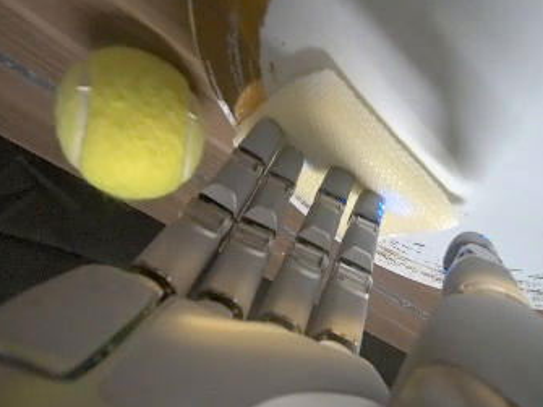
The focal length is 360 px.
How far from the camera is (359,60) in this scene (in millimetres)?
118

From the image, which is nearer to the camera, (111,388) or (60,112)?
(111,388)

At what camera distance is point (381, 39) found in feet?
0.368

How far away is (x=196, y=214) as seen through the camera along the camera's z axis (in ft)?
0.347

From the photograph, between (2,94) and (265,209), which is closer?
(265,209)

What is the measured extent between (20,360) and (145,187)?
0.108 m

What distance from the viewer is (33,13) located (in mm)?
192

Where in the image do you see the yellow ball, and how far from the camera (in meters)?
(128, 122), 0.148 meters

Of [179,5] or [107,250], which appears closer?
[179,5]

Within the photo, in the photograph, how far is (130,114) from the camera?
148 millimetres

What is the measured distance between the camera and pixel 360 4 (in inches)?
4.28

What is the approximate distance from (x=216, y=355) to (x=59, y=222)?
1.659 feet

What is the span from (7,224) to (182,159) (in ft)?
1.384

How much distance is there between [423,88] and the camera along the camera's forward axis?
0.117 meters

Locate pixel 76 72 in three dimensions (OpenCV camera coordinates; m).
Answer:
(-0.077, -0.048, 0.156)

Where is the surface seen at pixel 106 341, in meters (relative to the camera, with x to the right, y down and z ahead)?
(-0.028, 0.022, 0.062)

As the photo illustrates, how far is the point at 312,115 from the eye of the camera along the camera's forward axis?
0.431 feet

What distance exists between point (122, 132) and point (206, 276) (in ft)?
0.248

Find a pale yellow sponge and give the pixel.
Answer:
[362, 135]
